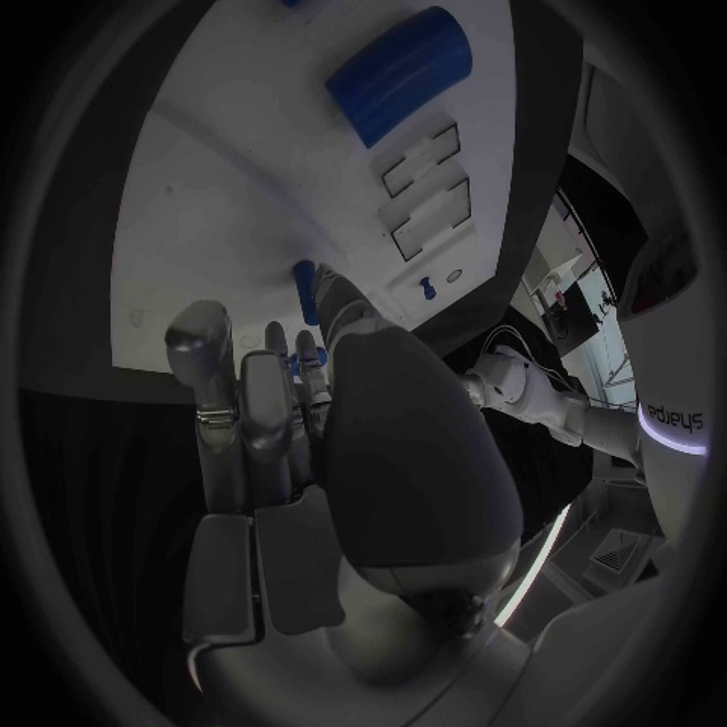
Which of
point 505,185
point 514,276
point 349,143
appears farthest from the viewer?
point 514,276

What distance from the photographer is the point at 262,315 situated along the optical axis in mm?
175

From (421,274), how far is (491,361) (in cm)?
25.6

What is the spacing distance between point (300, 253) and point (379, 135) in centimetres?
8.9

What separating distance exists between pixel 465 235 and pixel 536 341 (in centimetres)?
137.7

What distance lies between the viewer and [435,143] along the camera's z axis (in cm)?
8.8

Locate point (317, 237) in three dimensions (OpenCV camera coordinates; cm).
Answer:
(-2.9, -7.2, 13.3)

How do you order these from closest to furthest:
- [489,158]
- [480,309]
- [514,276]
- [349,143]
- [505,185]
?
[349,143] → [489,158] → [505,185] → [514,276] → [480,309]

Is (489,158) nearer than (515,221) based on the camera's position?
Yes

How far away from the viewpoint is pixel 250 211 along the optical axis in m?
0.096

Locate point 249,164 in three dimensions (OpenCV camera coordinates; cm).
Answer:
(-5.5, -8.1, 7.6)

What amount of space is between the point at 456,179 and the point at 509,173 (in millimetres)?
83

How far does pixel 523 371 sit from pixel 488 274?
0.603ft

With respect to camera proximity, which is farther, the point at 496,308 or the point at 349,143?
the point at 496,308

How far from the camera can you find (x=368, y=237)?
0.502ft

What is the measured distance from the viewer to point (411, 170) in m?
0.102

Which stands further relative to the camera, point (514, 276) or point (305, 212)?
point (514, 276)

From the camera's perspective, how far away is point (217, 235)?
97mm

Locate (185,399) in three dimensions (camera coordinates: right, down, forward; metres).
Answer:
(-0.272, 0.046, 0.252)

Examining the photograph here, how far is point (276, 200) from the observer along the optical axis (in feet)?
0.325

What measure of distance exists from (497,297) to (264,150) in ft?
1.627

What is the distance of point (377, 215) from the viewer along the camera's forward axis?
138 millimetres

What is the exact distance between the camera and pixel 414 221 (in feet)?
0.440
